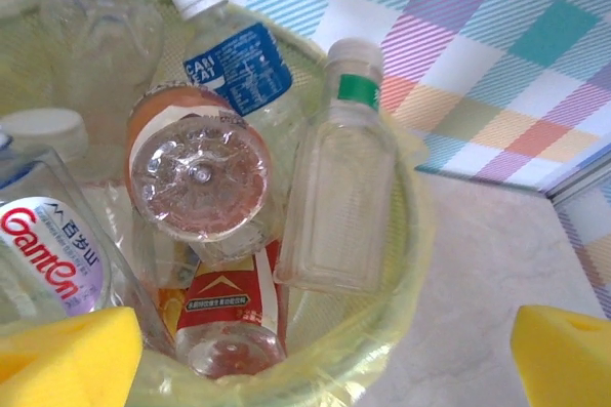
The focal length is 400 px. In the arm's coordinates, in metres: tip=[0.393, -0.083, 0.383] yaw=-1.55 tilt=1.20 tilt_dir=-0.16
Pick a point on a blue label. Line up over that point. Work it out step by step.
Blue label: at (244, 69)
Spot straight below the gripper: (229, 399)
Offset right in the image ≈ -0.020 m (measured parallel to the ground, though from here the point appears right of the landing spot)
Offset up in the image ≈ 0.183 m
Image right, in the arm's axes = (cos(yaw), sin(yaw)) = (cos(-1.55), sin(-1.55)) = (0.021, -1.000)
Image up, in the arm's axes = (-sin(yaw), cos(yaw)) = (1.000, 0.021)
Move = offset right × image right + offset up × image up = -0.020 × (0.021, -1.000) + 0.183 × (1.000, 0.021) = (0.183, 0.024) m
New position = tip + move = (0.393, -0.083) + (0.183, 0.024) = (0.576, -0.059) m
Distance to move = √(0.183² + 0.024²) = 0.185 m
Lined up already (within 0.02 m)? 0.185 ≥ 0.02, so no
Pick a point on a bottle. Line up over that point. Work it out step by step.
Bottle: at (338, 210)
Spot straight below the gripper: (229, 399)
Offset right in the image ≈ 0.046 m
Offset up in the image ≈ 0.097 m
Image right, in the arm's axes = (cos(yaw), sin(yaw)) = (cos(-1.55), sin(-1.55)) = (0.021, -1.000)
Image up, in the arm's axes = (-sin(yaw), cos(yaw)) = (1.000, 0.021)
Move = offset right × image right + offset up × image up = 0.046 × (0.021, -1.000) + 0.097 × (1.000, 0.021) = (0.098, -0.044) m
New position = tip + move = (0.393, -0.083) + (0.098, -0.044) = (0.491, -0.127) m
Distance to move = √(0.098² + (-0.044)²) = 0.107 m
Lined up already (within 0.02 m)? 0.107 ≥ 0.02, so no
